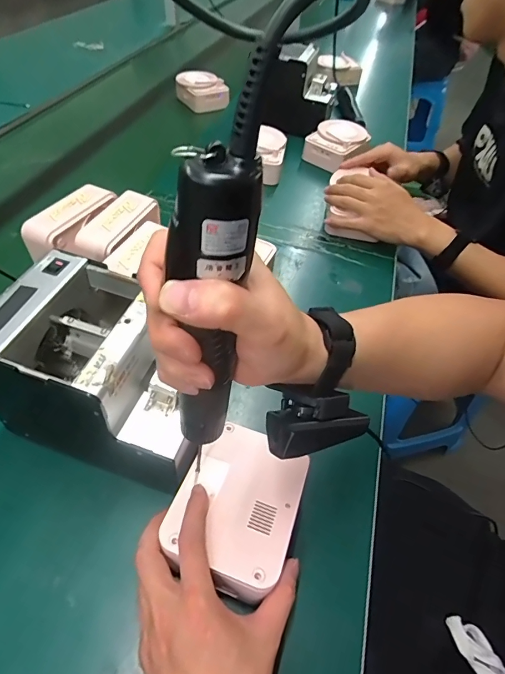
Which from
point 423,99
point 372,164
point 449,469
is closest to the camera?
point 372,164

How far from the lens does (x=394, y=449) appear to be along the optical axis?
110.0cm

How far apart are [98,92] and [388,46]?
1.667 m

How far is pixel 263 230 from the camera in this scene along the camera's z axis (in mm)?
672

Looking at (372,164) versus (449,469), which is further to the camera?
(449,469)

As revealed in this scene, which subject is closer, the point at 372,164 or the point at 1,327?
the point at 1,327

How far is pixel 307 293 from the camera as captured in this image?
0.595 metres

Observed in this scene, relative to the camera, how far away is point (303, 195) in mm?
774

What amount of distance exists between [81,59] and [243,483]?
4.641ft

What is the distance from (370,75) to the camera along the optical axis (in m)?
2.133

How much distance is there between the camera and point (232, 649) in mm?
259

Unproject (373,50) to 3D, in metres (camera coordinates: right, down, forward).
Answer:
(0.622, -1.474, 2.065)

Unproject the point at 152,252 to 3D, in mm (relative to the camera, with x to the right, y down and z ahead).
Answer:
(-54, -46, 216)

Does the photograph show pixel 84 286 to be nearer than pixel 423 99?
Yes

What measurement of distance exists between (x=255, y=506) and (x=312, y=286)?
0.357 m

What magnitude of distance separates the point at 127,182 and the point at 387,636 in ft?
3.359

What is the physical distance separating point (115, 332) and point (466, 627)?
419 mm

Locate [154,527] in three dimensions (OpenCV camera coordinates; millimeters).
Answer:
(-77, 149, 314)

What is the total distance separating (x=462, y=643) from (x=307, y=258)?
499mm

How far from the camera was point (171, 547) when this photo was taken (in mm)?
302

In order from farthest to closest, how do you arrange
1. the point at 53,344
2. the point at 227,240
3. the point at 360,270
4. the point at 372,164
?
the point at 372,164, the point at 360,270, the point at 53,344, the point at 227,240

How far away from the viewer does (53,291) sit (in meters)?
0.341

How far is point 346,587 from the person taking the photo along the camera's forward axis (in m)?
0.369
